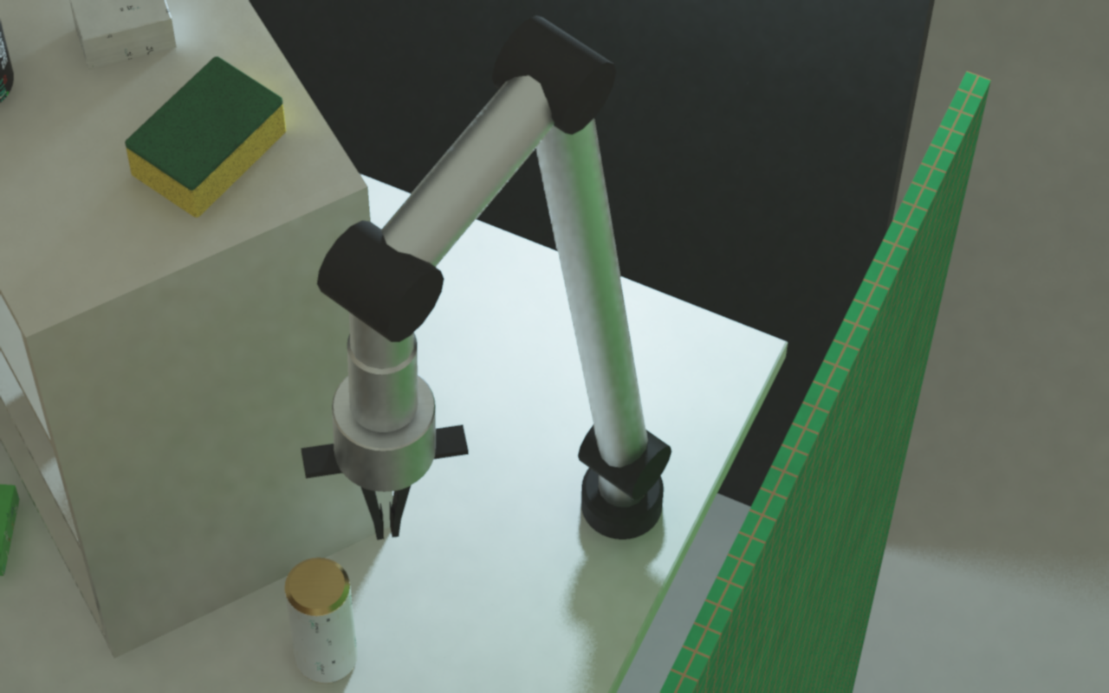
- Let me know the depth of the can at (321, 619).
Options: 13 feet | 8 feet
- 8 feet
- Let me know the depth of the spot at pixel (184, 583).
Options: 14 feet | 8 feet
- 8 feet
- Let me know the depth of the spot at pixel (302, 177).
Options: 7 feet | 4 feet
- 7 feet
- Let me know the depth of the spot at pixel (156, 598).
Options: 8 feet | 15 feet | 4 feet | 2 feet
- 8 feet
